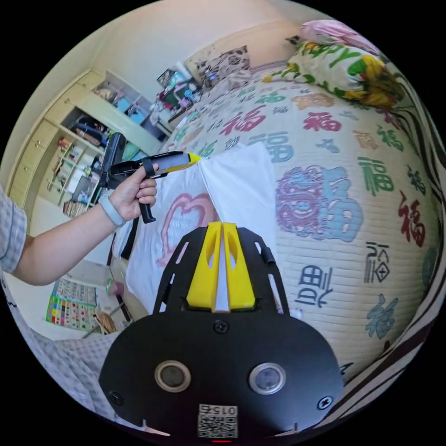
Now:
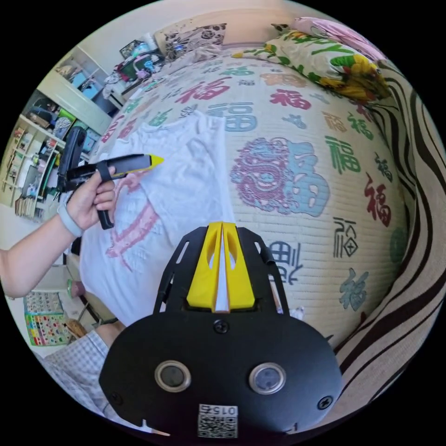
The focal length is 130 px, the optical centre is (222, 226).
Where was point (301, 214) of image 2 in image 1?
[334, 240]
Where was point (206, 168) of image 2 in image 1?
[250, 197]
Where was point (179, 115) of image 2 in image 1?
[224, 147]
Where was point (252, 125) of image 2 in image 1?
[289, 155]
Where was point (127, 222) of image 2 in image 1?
[179, 239]
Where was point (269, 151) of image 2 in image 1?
[305, 180]
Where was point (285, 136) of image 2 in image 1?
[319, 164]
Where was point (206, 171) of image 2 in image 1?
[250, 199]
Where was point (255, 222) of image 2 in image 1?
[291, 247]
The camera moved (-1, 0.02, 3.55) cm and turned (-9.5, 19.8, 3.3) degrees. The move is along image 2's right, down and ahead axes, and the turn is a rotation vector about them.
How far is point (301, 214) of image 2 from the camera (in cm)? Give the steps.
In image 1: (334, 240)
Lens distortion: too large to triangulate
Depth by eye ≈ 19.2 cm
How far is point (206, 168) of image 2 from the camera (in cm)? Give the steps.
In image 1: (250, 197)
Lens distortion: small
With the camera's turn undone = (250, 197) rotated by (9.5, -19.8, -3.3) degrees = (202, 173)
Disparity in y = 173 - 168 = 5 px, too small to triangulate
Depth by eye ≈ 24.1 cm
